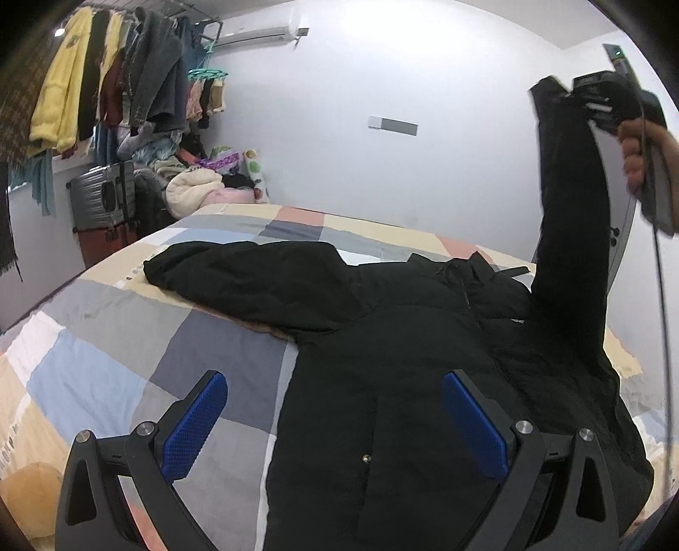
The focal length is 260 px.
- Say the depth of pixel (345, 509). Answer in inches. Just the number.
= 6
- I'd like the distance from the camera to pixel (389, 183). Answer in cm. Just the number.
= 175
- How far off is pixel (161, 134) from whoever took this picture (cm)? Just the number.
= 128
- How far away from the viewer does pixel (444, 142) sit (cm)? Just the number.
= 152
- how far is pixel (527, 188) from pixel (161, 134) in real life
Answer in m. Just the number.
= 2.79
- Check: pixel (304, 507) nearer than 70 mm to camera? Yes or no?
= No.
